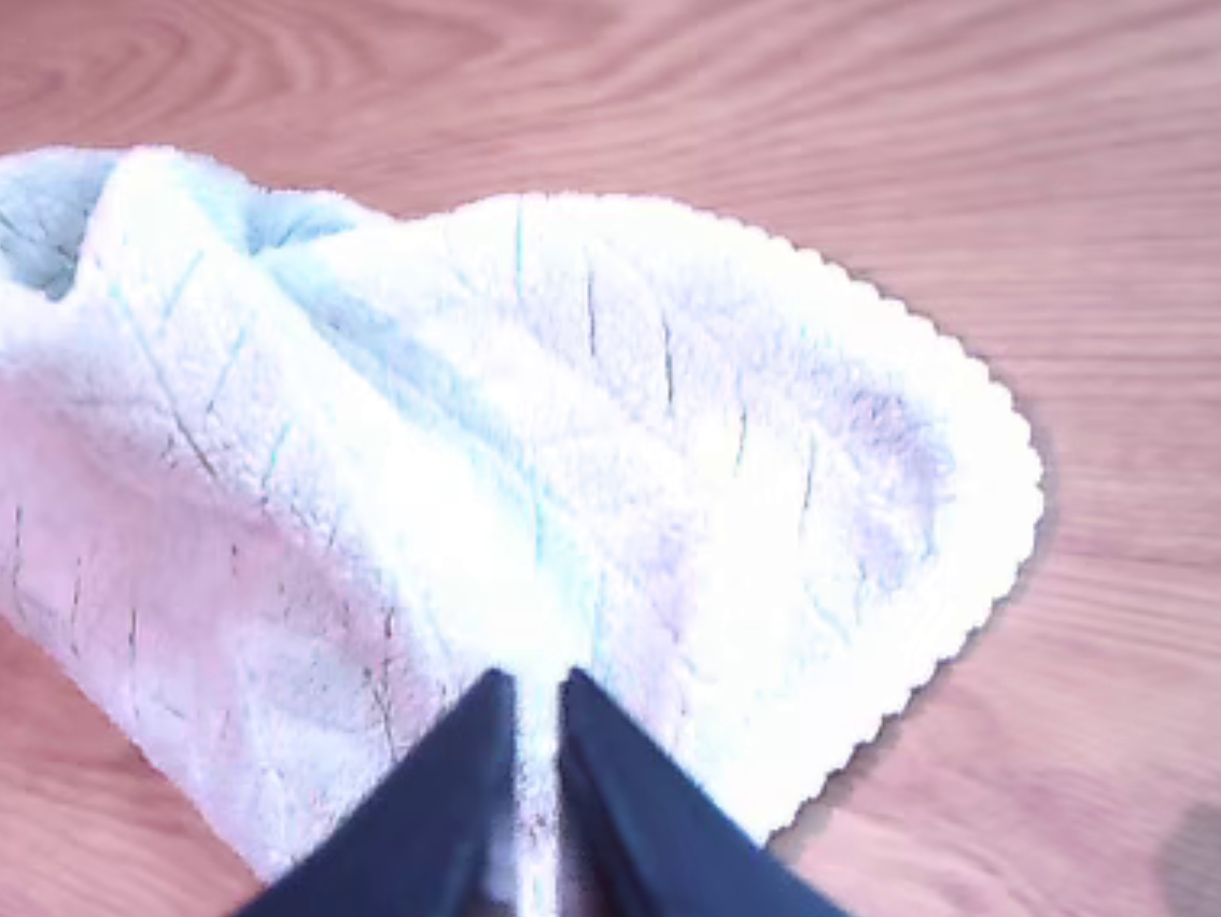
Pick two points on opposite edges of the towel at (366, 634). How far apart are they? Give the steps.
Real size ≈ 13.2 cm
Endpoints: (258, 874), (565, 194)
Size in the image = √((565 - 258)² + (874 - 194)²) = 746 px
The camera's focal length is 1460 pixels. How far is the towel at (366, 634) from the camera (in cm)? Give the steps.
Depth = focal length × real size / size in the image = 1460 × 13.2 / 746 = 25.8 cm
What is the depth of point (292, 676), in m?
0.255
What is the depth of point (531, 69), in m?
0.337
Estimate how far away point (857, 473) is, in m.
0.228
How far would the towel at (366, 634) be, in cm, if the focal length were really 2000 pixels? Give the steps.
Depth = focal length × real size / size in the image = 2000 × 13.2 / 746 = 35.4 cm
